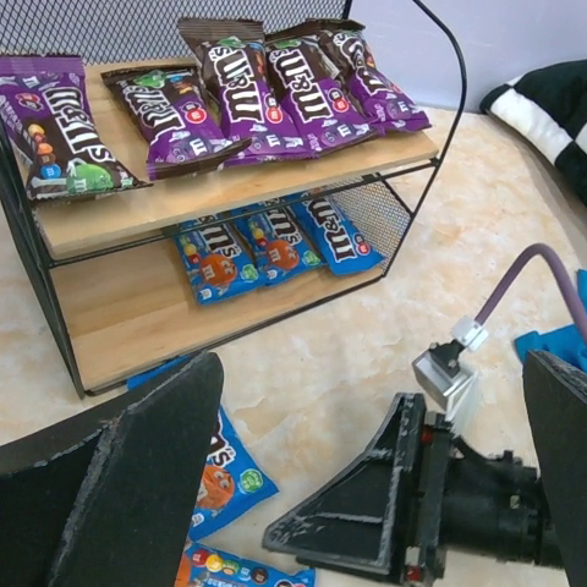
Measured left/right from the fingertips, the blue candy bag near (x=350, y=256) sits 2.1 cm left.
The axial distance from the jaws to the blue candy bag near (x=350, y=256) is 27.8 cm.
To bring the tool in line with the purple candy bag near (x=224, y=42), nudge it left.
